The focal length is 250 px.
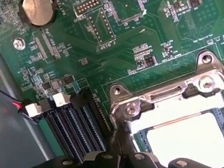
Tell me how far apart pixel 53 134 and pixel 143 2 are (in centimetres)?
10.6

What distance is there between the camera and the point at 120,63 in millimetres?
155

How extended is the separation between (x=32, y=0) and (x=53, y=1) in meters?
0.012

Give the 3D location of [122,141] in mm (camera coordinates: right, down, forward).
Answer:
(6, 32, 142)

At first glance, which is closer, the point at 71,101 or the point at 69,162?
the point at 69,162

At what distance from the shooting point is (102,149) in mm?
174

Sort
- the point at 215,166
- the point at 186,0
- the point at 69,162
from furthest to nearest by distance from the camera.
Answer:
the point at 215,166
the point at 186,0
the point at 69,162

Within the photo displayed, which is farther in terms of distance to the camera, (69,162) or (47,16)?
(47,16)

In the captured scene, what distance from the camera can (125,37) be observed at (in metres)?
0.149

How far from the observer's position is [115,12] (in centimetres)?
14.5

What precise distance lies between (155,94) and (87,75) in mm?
44

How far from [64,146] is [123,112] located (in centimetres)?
5.1

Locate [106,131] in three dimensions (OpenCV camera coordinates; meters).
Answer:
(-0.004, 0.031, 0.169)

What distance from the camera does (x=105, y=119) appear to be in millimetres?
169

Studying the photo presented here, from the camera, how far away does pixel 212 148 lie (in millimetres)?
157

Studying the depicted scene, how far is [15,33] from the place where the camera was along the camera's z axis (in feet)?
0.521

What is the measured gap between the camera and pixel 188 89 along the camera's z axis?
151 mm

